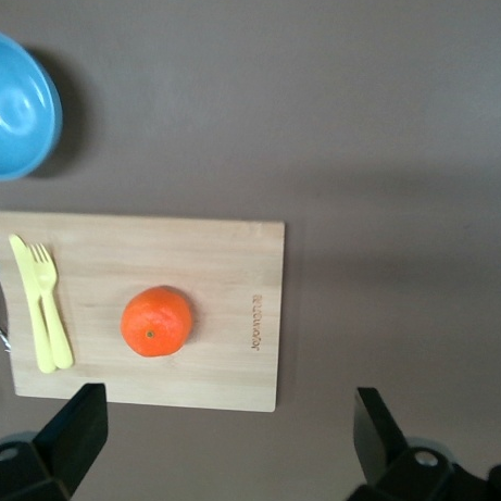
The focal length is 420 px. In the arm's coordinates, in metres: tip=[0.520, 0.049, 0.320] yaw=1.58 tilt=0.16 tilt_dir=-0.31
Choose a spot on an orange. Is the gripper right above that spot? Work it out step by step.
Orange: at (157, 317)
Spot straight below the gripper: (261, 242)
Gap right in the image: about -0.107 m
Gap up in the image: about -0.067 m
Image right, in the arm's axes = (cos(yaw), sin(yaw)) = (cos(1.58), sin(1.58)) = (-0.009, 1.000)
Image up, in the arm's axes = (-sin(yaw), cos(yaw)) = (-1.000, -0.009)
Move = gap right * image right + gap up * image up = -0.107 * (-0.009, 1.000) + (-0.067) * (-1.000, -0.009) = (0.068, -0.106) m
New position = tip + move = (0.520, 0.049) + (0.068, -0.106) = (0.588, -0.057) m
Length of the move = sqrt(0.068^2 + (-0.106)^2) = 0.126 m
Lined up (within 0.02 m)? 0.126 >= 0.02, so no
